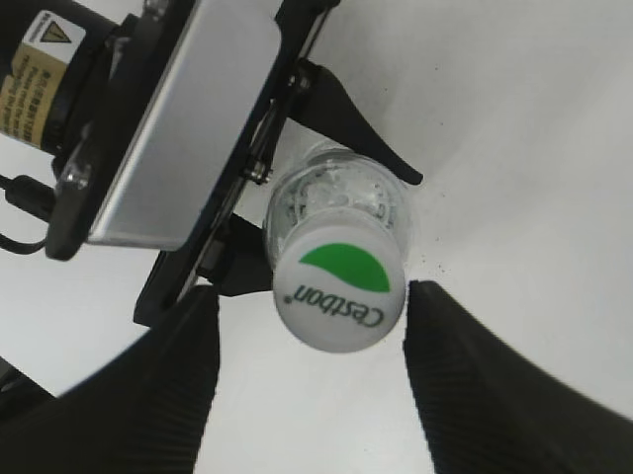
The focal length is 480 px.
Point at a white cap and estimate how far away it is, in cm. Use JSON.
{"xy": [339, 286], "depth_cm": 11.2}
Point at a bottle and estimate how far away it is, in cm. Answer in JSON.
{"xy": [337, 224], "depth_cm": 11.3}
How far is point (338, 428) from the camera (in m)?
0.311
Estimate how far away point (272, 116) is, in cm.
19.2
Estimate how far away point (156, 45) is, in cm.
10.8
